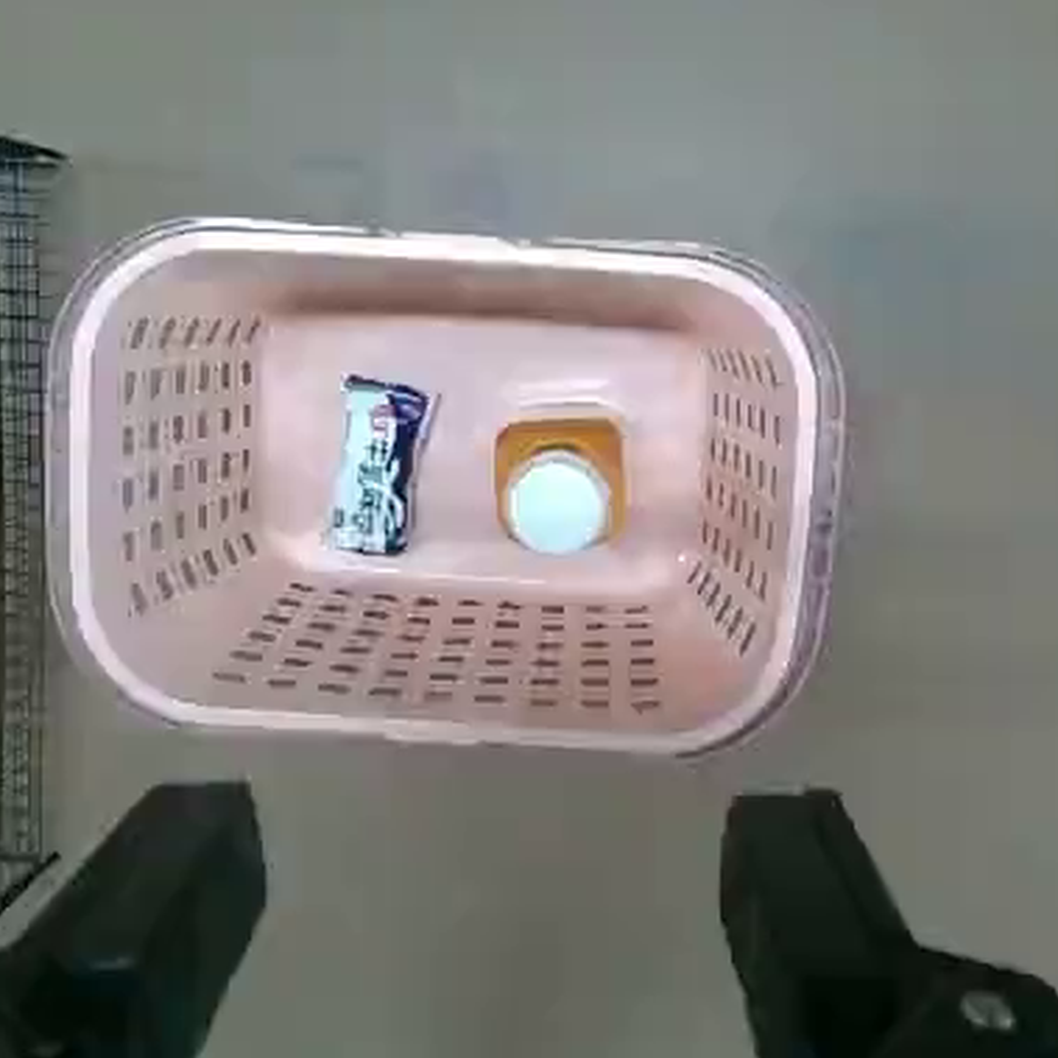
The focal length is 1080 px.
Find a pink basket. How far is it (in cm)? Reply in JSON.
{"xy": [207, 341], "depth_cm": 49.9}
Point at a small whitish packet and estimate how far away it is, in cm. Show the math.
Pixel: (386, 417)
Endpoints: (368, 551), (389, 384)
Apparent span = √((389 - 368)² + (551 - 384)²) = 168 px
Actual span ≈ 8.7 cm
Distance = focal length · actual span / apparent span = 1080 · 8.7 / 168 = 55.9 cm
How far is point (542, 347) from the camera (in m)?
0.567
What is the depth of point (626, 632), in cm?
53.7
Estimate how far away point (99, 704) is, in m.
0.604
